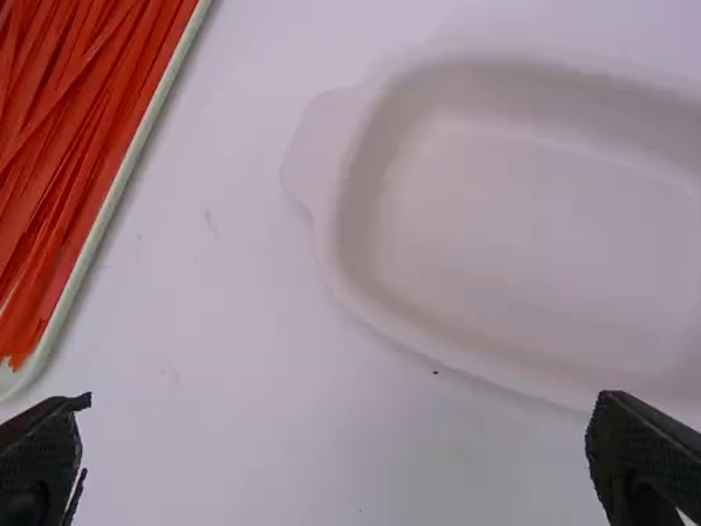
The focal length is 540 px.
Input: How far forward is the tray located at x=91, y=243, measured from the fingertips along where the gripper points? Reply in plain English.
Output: About 7.3 inches, forward only.
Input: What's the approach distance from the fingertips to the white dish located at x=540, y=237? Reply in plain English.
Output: Roughly 6.2 inches.
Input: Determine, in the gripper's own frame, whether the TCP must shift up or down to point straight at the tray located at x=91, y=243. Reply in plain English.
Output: In the gripper frame, pointing straight at the tray located at x=91, y=243 requires the gripper to move down.
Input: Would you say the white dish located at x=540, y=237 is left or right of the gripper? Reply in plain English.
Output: The answer is right.
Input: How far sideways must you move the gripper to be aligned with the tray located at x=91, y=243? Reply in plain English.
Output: Probably 5.2 inches to the left.
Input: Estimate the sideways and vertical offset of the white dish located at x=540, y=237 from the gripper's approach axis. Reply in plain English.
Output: Move 3.8 inches to the right and 1.7 inches down.
